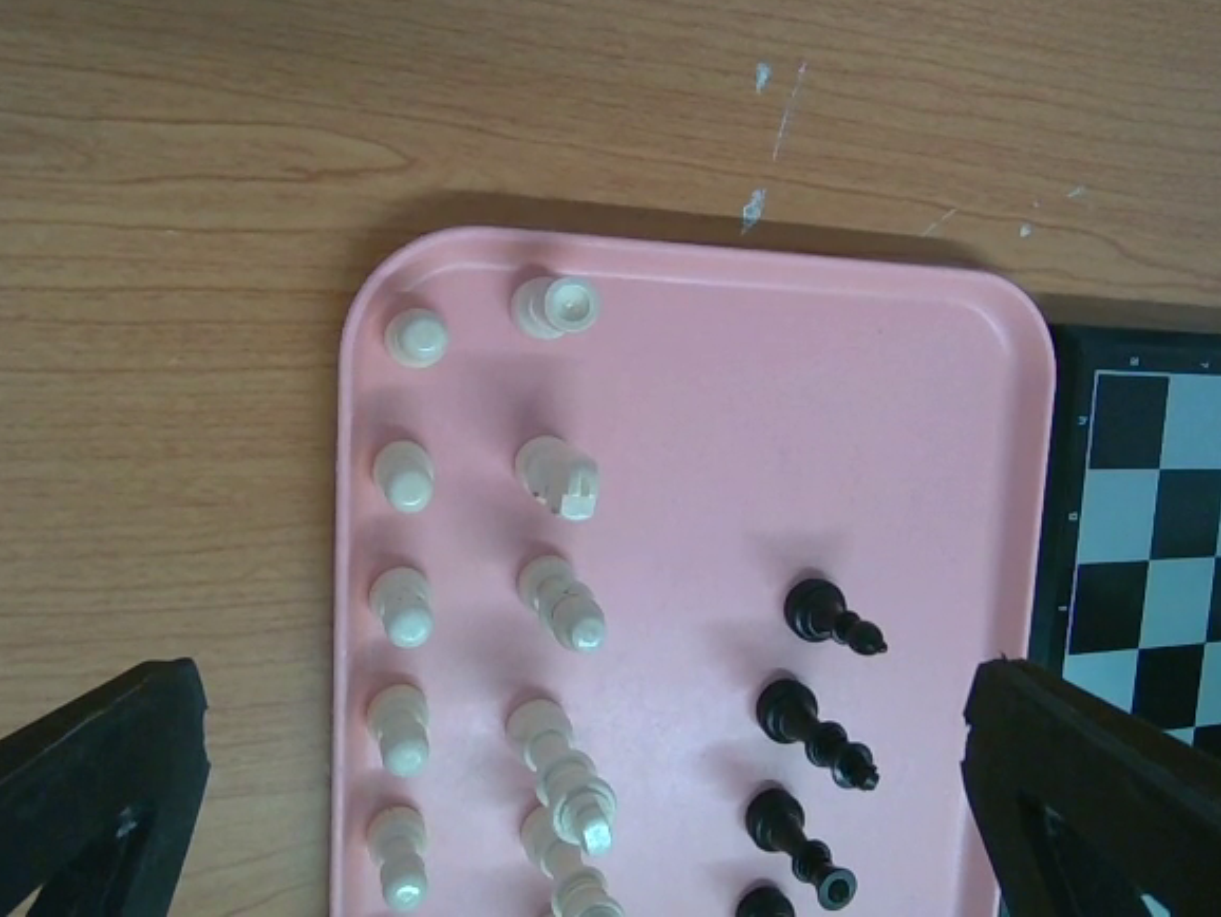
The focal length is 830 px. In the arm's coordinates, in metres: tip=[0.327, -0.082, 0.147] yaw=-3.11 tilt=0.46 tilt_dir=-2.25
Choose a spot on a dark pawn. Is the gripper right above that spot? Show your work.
Dark pawn: at (814, 605)
Spot straight below the gripper: (432, 499)
Offset right in the picture ≈ 0.114 m
Offset up in the picture ≈ -0.039 m
Picture right, in the arm's axes = (cos(yaw), sin(yaw)) = (cos(-3.11), sin(-3.11)) = (-1.000, -0.032)
Picture up, in the arm's axes = (-sin(yaw), cos(yaw)) = (0.032, -1.000)
Move = offset right · picture right + offset up · picture up = 0.114 · (-1.000, -0.032) + (-0.039) · (0.032, -1.000) = (-0.115, 0.035) m
New position = tip + move = (0.327, -0.082) + (-0.115, 0.035) = (0.212, -0.047) m
Length of the move = √((-0.115)² + 0.035²) = 0.120 m
Lined up (within 0.02 m)? 0.120 ≥ 0.02, so no
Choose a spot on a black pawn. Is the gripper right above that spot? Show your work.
Black pawn: at (786, 706)
Spot straight below the gripper: (432, 499)
Offset right in the picture ≈ 0.105 m
Offset up in the picture ≈ -0.069 m
Picture right, in the arm's axes = (cos(yaw), sin(yaw)) = (cos(-3.11), sin(-3.11)) = (-1.000, -0.032)
Picture up, in the arm's axes = (-sin(yaw), cos(yaw)) = (0.032, -1.000)
Move = offset right · picture right + offset up · picture up = 0.105 · (-1.000, -0.032) + (-0.069) · (0.032, -1.000) = (-0.107, 0.066) m
New position = tip + move = (0.327, -0.082) + (-0.107, 0.066) = (0.220, -0.016) m
Length of the move = √((-0.107)² + 0.066²) = 0.126 m
Lined up (within 0.02 m)? 0.126 ≥ 0.02, so no
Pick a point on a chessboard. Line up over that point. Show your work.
Chessboard: at (1148, 609)
Spot straight below the gripper: (432, 499)
Offset right in the picture ≈ 0.243 m
Offset up in the picture ≈ -0.051 m
Picture right, in the arm's axes = (cos(yaw), sin(yaw)) = (cos(-3.11), sin(-3.11)) = (-1.000, -0.032)
Picture up, in the arm's axes = (-sin(yaw), cos(yaw)) = (0.032, -1.000)
Move = offset right · picture right + offset up · picture up = 0.243 · (-1.000, -0.032) + (-0.051) · (0.032, -1.000) = (-0.245, 0.043) m
New position = tip + move = (0.327, -0.082) + (-0.245, 0.043) = (0.082, -0.039) m
Length of the move = √((-0.245)² + 0.043²) = 0.249 m
Already lined up (within 0.02 m)? 0.249 ≥ 0.02, so no
